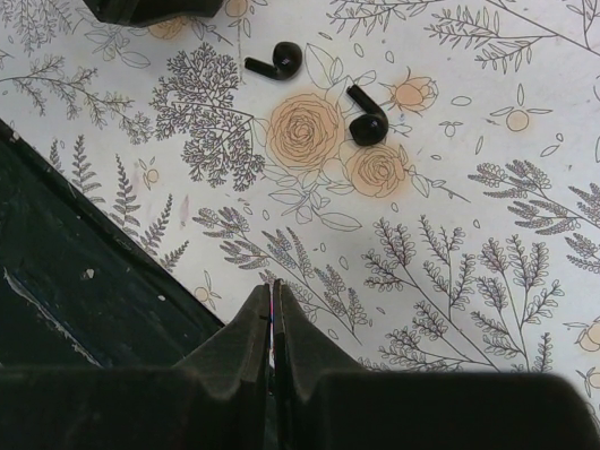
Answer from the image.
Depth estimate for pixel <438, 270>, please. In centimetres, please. 21.3 cm
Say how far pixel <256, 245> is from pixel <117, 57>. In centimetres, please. 13.9 cm
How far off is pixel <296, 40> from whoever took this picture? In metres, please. 0.229 m
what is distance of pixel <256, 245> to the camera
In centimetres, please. 23.6 cm
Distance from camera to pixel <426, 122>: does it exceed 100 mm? yep
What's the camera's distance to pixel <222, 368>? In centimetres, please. 7.8 cm
